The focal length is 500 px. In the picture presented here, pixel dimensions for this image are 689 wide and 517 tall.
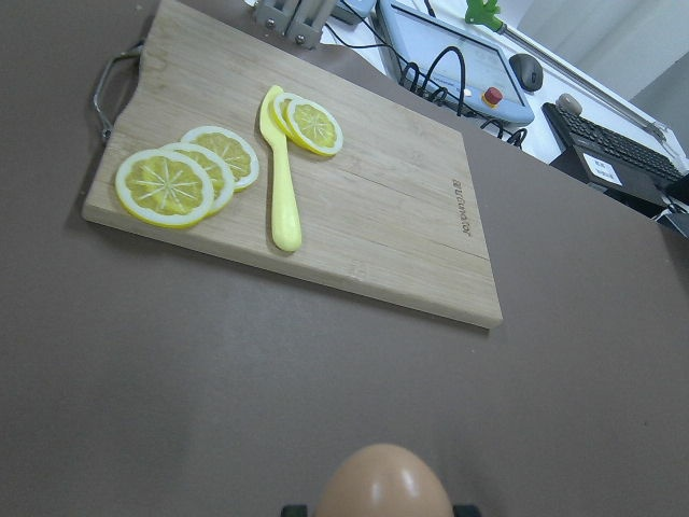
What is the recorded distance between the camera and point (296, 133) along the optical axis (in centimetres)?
39.8

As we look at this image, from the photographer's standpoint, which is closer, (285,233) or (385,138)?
(285,233)

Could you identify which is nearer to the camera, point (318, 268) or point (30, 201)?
point (30, 201)

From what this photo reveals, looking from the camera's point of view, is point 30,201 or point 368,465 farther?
point 30,201

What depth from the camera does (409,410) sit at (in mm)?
348

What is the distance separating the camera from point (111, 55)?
384mm

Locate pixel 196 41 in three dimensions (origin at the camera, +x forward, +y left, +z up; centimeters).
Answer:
(41.6, 12.4, 18.3)

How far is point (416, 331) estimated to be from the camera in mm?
390

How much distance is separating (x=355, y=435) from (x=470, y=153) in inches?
14.91

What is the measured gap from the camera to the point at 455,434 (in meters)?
0.356

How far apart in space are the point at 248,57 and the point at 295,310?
23.9 cm

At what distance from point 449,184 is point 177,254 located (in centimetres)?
28.1

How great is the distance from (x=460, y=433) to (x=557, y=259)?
0.275 m

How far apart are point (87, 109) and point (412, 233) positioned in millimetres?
261

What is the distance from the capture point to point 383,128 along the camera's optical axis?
488mm

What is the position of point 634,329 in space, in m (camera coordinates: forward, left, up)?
(0.557, -0.322, -0.075)

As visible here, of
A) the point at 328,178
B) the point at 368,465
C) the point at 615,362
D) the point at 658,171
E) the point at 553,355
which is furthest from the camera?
the point at 658,171

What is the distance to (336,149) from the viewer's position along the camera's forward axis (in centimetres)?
42.2

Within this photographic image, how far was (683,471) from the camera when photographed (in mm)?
465

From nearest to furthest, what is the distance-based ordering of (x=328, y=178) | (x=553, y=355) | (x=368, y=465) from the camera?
1. (x=368, y=465)
2. (x=328, y=178)
3. (x=553, y=355)

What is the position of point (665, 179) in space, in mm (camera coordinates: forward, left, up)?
(1019, -655, 168)

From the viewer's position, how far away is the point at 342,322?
1.179 ft

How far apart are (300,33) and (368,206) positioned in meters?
0.213
